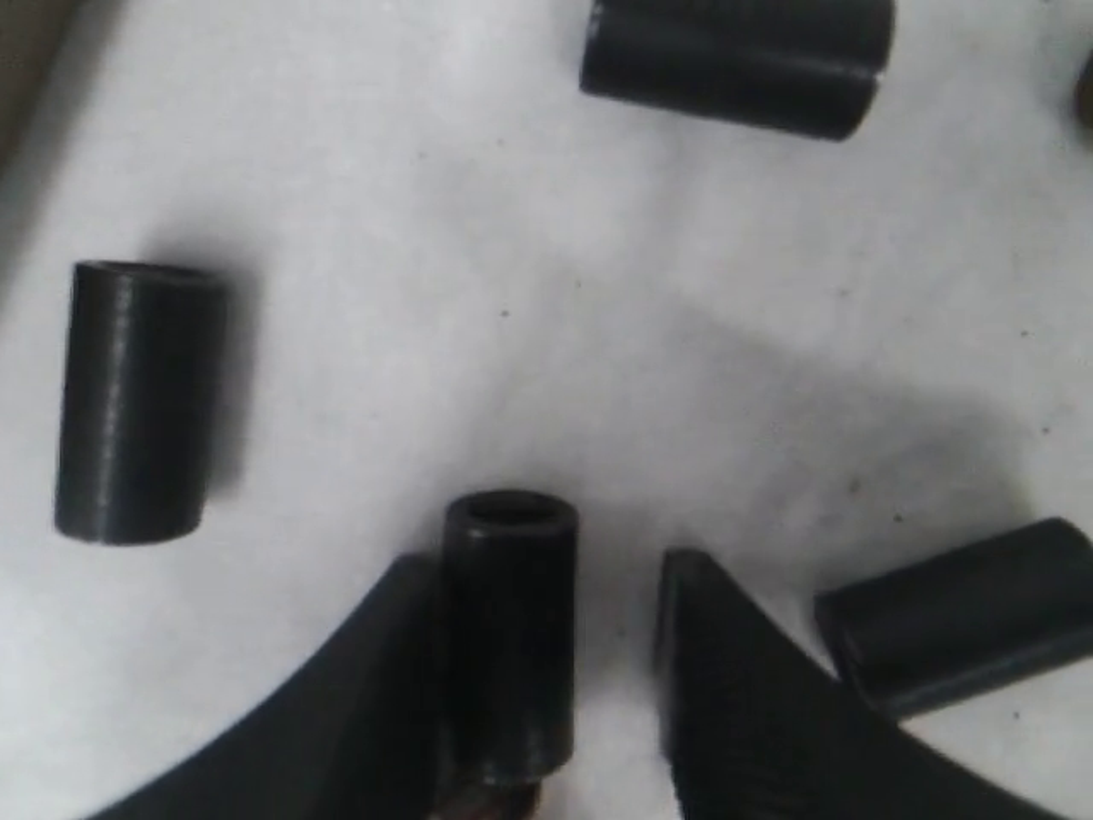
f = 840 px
Please determine how far apart the black sleeve at (509, 638) and the sleeves at (140, 400) are. Give it in millimeters. About 52 millimetres.
How wide is the black sleeve, for grasping purposes? Give it in millimeters. About 16 millimetres.
Okay, and how long is the black sleeve? Give it in millimeters. About 37 millimetres.
i need the depth for the black sleeve
Give it in millimeters. About 104 millimetres.
From the camera, how far is the sleeves? Give it in millimeters. About 100 millimetres.
